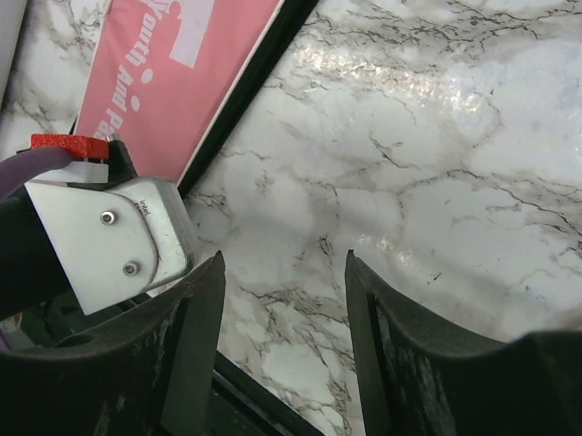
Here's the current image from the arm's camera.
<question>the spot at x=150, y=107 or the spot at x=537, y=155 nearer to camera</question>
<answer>spot at x=537, y=155</answer>
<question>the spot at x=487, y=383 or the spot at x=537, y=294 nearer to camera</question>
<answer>spot at x=487, y=383</answer>
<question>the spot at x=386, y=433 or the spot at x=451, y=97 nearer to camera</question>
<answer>spot at x=386, y=433</answer>
